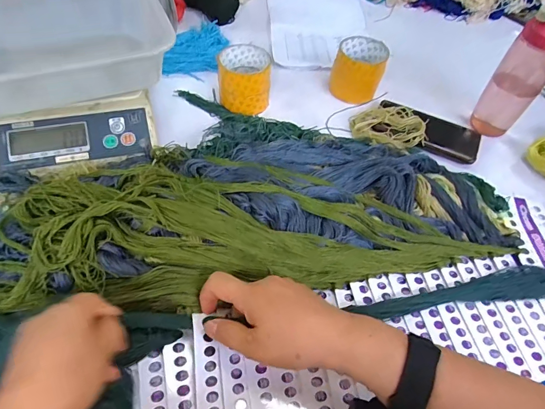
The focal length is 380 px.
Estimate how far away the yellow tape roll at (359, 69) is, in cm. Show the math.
Endpoints: (369, 36), (346, 103)
Physical size ≈ 12.0 cm
Size in pixels = √((369 - 346)² + (103 - 36)²) = 71 px
Distance = focal length × physical size / size in pixels = 380 × 12.0 / 71 = 64.2 cm
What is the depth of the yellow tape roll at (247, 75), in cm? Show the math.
Endpoints: (244, 43), (244, 114)
Physical size ≈ 11.3 cm
Size in pixels = 114 - 43 = 71 px
Distance = focal length × physical size / size in pixels = 380 × 11.3 / 71 = 60.5 cm
